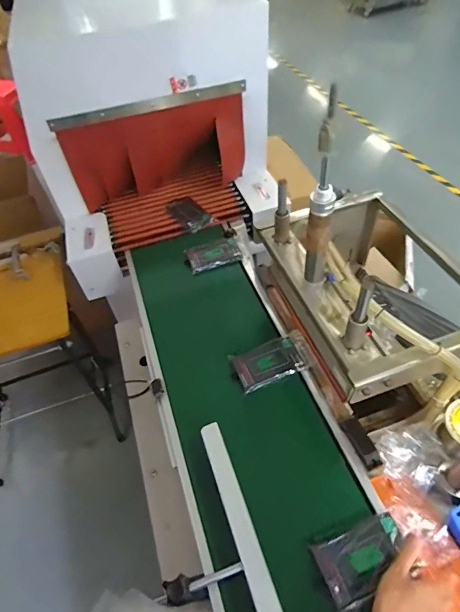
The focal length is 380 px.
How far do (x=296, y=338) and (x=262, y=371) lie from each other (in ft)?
0.34

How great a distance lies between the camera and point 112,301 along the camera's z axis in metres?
1.18

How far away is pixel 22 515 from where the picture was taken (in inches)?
57.39

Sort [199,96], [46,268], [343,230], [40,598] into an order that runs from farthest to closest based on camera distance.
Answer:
[40,598] > [46,268] > [199,96] > [343,230]

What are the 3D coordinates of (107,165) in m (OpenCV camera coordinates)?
(-0.336, -0.384, 1.051)

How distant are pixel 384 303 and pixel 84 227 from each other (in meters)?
0.85

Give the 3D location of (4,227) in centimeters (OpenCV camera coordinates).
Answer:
(-101.7, -35.2, 173.1)

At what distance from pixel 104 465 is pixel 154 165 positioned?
1.18m

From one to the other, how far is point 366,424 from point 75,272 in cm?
83.1

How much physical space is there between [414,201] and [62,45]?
2.34 m

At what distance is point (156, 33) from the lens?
971 mm

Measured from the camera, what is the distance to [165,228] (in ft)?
3.65

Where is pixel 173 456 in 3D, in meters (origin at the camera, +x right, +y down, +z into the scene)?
(-0.103, 0.274, 0.701)

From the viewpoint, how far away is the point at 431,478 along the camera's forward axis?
67.8 centimetres

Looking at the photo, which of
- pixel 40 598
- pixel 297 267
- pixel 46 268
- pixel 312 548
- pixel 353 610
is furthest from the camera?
pixel 40 598

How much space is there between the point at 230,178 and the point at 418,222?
5.972ft

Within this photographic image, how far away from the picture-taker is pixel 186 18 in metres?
0.98

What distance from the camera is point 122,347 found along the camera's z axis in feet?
3.06

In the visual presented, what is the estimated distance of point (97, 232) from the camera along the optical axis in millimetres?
1111

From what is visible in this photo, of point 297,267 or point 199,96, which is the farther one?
point 199,96

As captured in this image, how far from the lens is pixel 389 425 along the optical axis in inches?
29.32

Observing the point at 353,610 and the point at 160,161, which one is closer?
the point at 353,610

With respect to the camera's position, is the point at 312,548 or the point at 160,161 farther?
the point at 160,161
